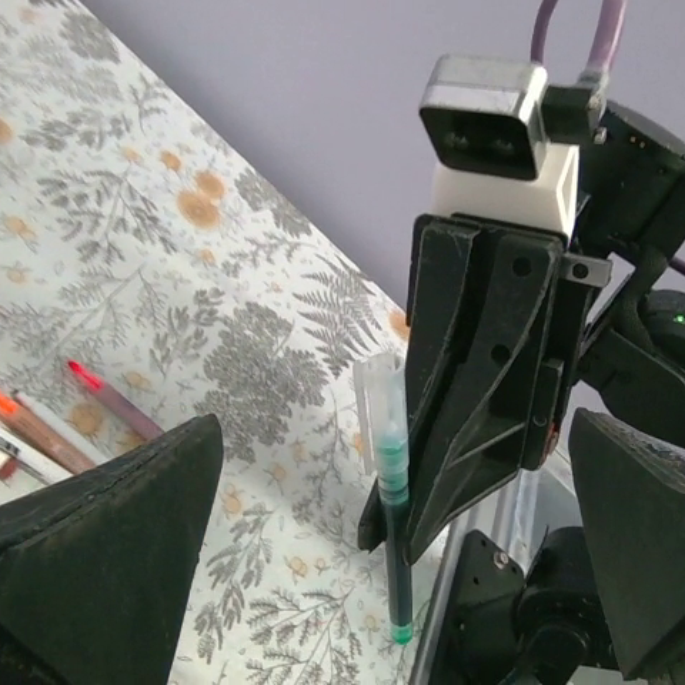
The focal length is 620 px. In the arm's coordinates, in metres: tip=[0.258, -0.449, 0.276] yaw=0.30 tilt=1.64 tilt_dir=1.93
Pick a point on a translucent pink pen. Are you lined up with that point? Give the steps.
Translucent pink pen: at (113, 400)
Spot straight below the gripper: (41, 681)
Offset right in the picture ≈ -0.023 m, ignoring height (the point only appears right of the landing spot because of the viewpoint)
Offset up in the picture ≈ 0.155 m
Picture right, in the arm's axes = (cos(yaw), sin(yaw)) = (cos(0.30), sin(0.30)) = (0.955, 0.296)
Picture up, in the arm's axes = (-sin(yaw), cos(yaw)) = (-0.296, 0.955)
Move = offset right × picture right + offset up × picture up = -0.023 × (0.955, 0.296) + 0.155 × (-0.296, 0.955) = (-0.068, 0.141) m
New position = tip + move = (0.258, -0.449) + (-0.068, 0.141) = (0.190, -0.308) m
Distance to move = √((-0.068)² + 0.141²) = 0.157 m
Lined up (within 0.02 m)? 0.157 ≥ 0.02, so no
